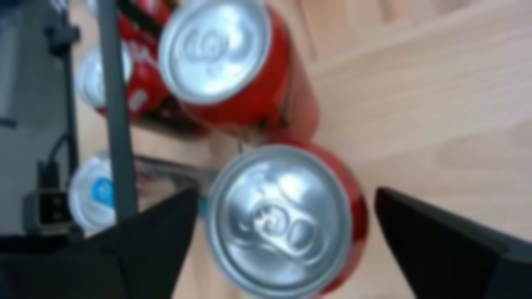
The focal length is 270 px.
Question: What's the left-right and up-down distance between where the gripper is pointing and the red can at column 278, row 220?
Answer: left: 0.5 cm; down: 0.1 cm

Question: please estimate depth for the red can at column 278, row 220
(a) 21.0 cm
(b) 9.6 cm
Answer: (b) 9.6 cm

